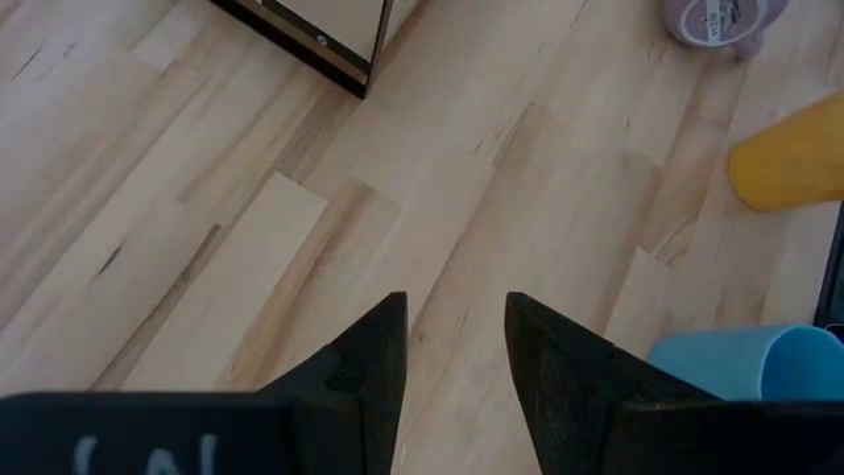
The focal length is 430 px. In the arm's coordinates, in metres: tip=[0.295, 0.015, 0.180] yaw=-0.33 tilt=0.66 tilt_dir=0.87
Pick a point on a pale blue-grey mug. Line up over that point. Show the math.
Pale blue-grey mug: at (760, 363)
Spot straight below the gripper: (366, 341)
Error right in the image: about 0.216 m
Error up in the image: about -0.016 m
Image right, in the arm's axes = (cos(yaw), sin(yaw)) = (cos(-0.33), sin(-0.33)) = (0.946, -0.324)
Image up, in the arm's axes = (-sin(yaw), cos(yaw)) = (0.324, 0.946)
Move = error right * image right + error up * image up = 0.216 * (0.946, -0.324) + (-0.016) * (0.324, 0.946) = (0.199, -0.085) m
New position = tip + move = (0.295, 0.015) + (0.199, -0.085) = (0.494, -0.070) m
Distance to move = sqrt(0.199^2 + (-0.085)^2) = 0.216 m
Lined up before moving (within 0.02 m)? 0.216 >= 0.02, so no
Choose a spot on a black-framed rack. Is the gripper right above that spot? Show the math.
Black-framed rack: at (273, 20)
Spot straight below the gripper: (366, 341)
Error right in the image: about -0.074 m
Error up in the image: about 0.206 m
Image right, in the arm's axes = (cos(yaw), sin(yaw)) = (cos(-0.33), sin(-0.33)) = (0.946, -0.324)
Image up, in the arm's axes = (-sin(yaw), cos(yaw)) = (0.324, 0.946)
Move = error right * image right + error up * image up = -0.074 * (0.946, -0.324) + 0.206 * (0.324, 0.946) = (-0.003, 0.219) m
New position = tip + move = (0.295, 0.015) + (-0.003, 0.219) = (0.292, 0.234) m
Distance to move = sqrt((-0.003)^2 + 0.219^2) = 0.219 m
Lined up (within 0.02 m)? 0.219 >= 0.02, so no
